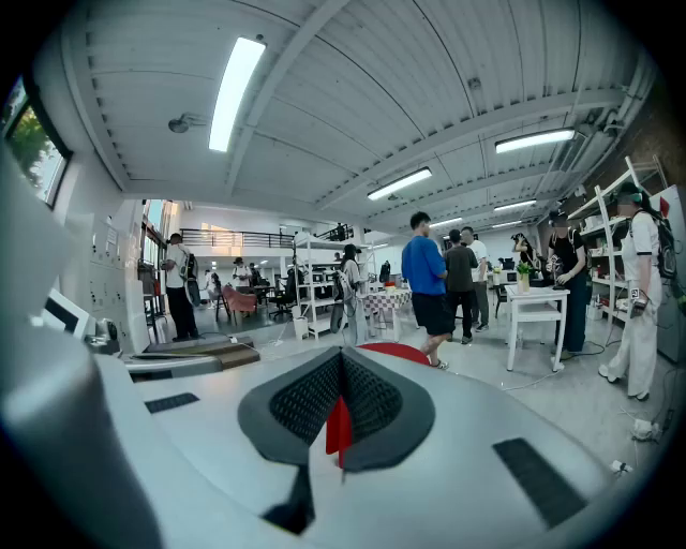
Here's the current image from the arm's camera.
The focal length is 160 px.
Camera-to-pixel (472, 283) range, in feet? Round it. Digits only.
6
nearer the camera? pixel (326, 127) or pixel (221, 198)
pixel (326, 127)
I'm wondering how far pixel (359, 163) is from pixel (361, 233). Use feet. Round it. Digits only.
8
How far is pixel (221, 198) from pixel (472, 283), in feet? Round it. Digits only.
14
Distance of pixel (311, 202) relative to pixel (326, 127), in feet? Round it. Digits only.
7
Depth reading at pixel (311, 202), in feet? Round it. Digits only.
11
